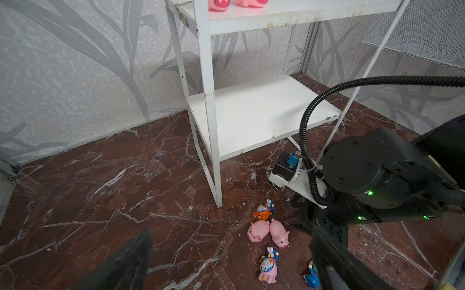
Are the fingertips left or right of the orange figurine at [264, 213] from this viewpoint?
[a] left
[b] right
a
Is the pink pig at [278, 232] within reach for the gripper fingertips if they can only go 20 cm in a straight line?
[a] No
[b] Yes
a
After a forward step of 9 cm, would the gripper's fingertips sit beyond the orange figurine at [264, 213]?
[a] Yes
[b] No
b
